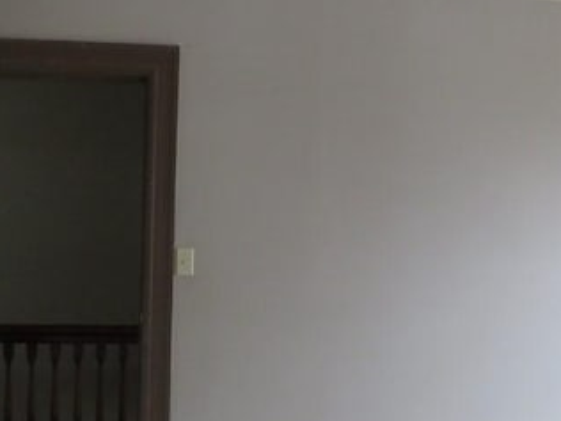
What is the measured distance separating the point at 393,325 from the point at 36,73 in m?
1.64

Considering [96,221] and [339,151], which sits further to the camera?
[96,221]

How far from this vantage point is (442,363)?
9.70 ft

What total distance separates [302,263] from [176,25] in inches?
39.8

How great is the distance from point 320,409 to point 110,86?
7.66 ft

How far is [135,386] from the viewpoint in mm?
4292

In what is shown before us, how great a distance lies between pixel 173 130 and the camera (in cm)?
289

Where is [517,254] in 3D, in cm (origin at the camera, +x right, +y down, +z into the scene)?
(95, 18, 298)

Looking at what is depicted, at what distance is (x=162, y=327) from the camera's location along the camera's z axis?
289cm

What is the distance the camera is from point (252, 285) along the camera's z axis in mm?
2918

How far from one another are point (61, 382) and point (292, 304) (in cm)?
199

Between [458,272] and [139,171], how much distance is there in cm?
214

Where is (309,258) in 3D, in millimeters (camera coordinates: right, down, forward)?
(116, 187, 2932)

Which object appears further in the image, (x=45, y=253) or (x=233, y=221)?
(x=45, y=253)

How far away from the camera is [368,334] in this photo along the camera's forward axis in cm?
294

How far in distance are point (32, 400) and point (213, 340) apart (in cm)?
163

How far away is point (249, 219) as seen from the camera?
2.92 meters

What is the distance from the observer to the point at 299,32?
2.94m

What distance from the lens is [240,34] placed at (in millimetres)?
2926

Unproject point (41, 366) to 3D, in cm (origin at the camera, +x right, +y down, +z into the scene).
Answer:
(-132, 87, 433)

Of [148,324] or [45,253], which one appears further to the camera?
[45,253]
